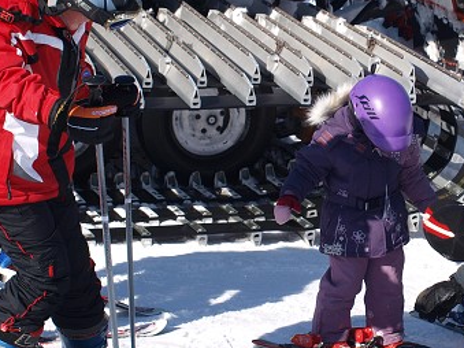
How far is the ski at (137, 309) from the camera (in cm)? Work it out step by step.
Endpoints: (105, 302), (165, 315)
Real size ≈ 29.0 cm
Apparent size = √((165 - 105)² + (315 - 302)²) = 61 px
Focal length ≈ 1290 px
Depth = focal length × real size / apparent size = 1290 × 29.0 / 61 = 613.3 cm
